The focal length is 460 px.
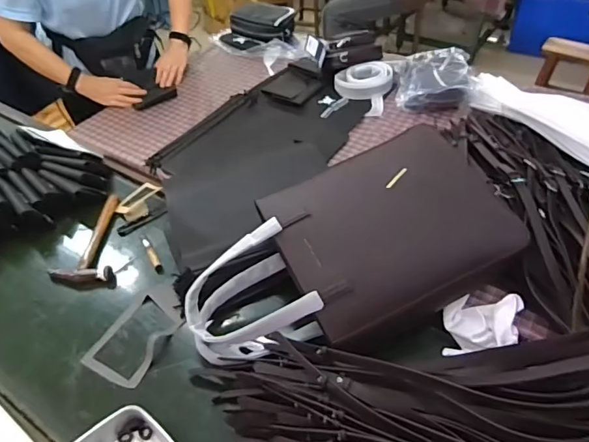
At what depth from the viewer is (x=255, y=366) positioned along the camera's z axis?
714 millimetres

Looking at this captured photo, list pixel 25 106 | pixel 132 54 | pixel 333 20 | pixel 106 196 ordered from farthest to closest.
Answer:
pixel 25 106 → pixel 333 20 → pixel 132 54 → pixel 106 196

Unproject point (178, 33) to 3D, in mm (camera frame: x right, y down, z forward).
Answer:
(-346, -560, 1368)

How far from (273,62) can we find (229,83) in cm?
15.7

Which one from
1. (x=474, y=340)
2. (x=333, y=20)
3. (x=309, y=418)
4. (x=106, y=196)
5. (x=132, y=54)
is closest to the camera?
(x=309, y=418)

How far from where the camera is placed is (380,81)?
1.236 metres

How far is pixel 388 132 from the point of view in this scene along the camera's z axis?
1.121 metres

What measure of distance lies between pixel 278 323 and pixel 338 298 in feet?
0.348

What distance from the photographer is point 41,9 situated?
117.2 cm

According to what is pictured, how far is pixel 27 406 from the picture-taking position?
2.417 ft

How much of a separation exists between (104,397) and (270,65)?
3.372 feet

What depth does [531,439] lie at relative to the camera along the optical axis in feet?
1.899

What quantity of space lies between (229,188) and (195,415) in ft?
1.384

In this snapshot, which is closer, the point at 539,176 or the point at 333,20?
the point at 539,176

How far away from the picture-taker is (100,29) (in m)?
1.262

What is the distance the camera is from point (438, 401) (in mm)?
642

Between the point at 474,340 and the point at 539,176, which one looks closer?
the point at 474,340

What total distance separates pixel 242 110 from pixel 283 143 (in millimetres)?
210

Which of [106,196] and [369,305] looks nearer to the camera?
[369,305]

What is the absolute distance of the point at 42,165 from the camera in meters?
1.048

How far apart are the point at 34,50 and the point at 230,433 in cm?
109.9

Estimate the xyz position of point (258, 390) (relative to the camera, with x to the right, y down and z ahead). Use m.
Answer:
(-0.054, 0.257, 0.692)

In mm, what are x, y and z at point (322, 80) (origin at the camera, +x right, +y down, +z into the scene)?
(80, -404, 1318)
